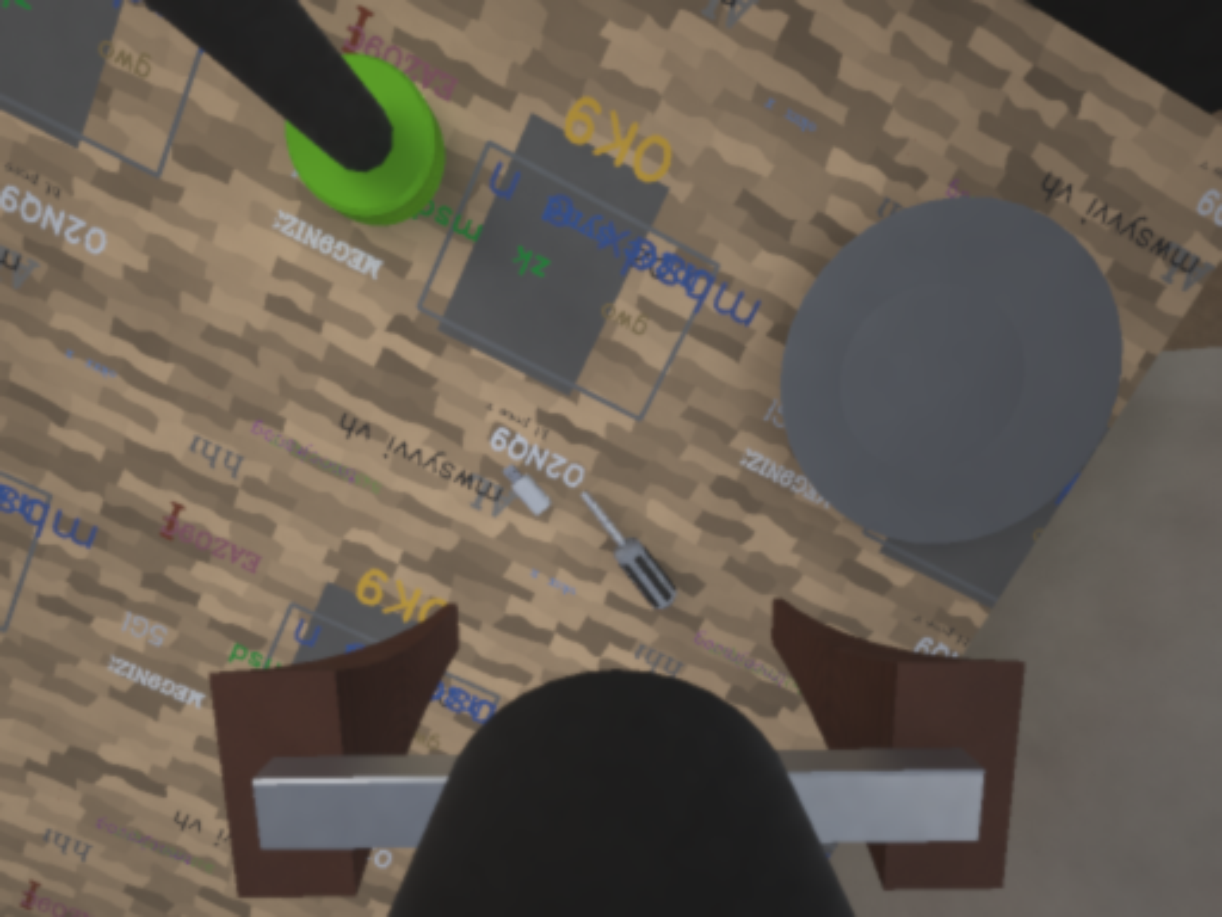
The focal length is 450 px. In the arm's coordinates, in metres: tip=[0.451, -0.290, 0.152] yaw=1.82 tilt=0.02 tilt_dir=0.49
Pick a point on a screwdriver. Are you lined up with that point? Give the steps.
Screwdriver: pixel (636, 562)
Where the gripper would land: (611, 499)
Error right in the image ≈ 0.016 m
Error up in the image ≈ -0.039 m
Image right, in the arm's axes = (cos(yaw), sin(yaw)) = (cos(1.82), sin(1.82)) = (-0.247, 0.969)
Image up, in the arm's axes = (-sin(yaw), cos(yaw)) = (-0.969, -0.247)
Move = error right · image right + error up · image up = 0.016 · (-0.247, 0.969) + (-0.039) · (-0.969, -0.247) = (0.034, 0.025) m
New position = tip + move = (0.451, -0.290) + (0.034, 0.025) = (0.485, -0.265) m
Length of the move = √(0.034² + 0.025²) = 0.042 m
Lined up (within 0.02 m)? 0.042 ≥ 0.02, so no
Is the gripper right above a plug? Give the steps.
Plug: pixel (528, 490)
Where the gripper would land: (611, 499)
Error right in the image ≈ -0.057 m
Error up in the image ≈ 0.009 m
Image right, in the arm's axes = (cos(yaw), sin(yaw)) = (cos(1.82), sin(1.82)) = (-0.247, 0.969)
Image up, in the arm's axes = (-sin(yaw), cos(yaw)) = (-0.969, -0.247)
Move = error right · image right + error up · image up = -0.057 · (-0.247, 0.969) + 0.009 · (-0.969, -0.247) = (0.005, -0.057) m
New position = tip + move = (0.451, -0.290) + (0.005, -0.057) = (0.456, -0.347) m
Length of the move = √(0.005² + (-0.057)²) = 0.057 m
Lined up (within 0.02 m)? 0.057 ≥ 0.02, so no
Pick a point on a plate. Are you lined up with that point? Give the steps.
Plate: pixel (951, 368)
Where the gripper would land: (611, 499)
Error right in the image ≈ 0.231 m
Error up in the image ≈ 0.089 m
Image right, in the arm's axes = (cos(yaw), sin(yaw)) = (cos(1.82), sin(1.82)) = (-0.247, 0.969)
Image up, in the arm's axes = (-sin(yaw), cos(yaw)) = (-0.969, -0.247)
Move = error right · image right + error up · image up = 0.231 · (-0.247, 0.969) + 0.089 · (-0.969, -0.247) = (-0.143, 0.202) m
New position = tip + move = (0.451, -0.290) + (-0.143, 0.202) = (0.308, -0.088) m
Length of the move = √((-0.143)² + 0.202²) = 0.247 m
Lined up (within 0.02 m)? 0.247 ≥ 0.02, so no
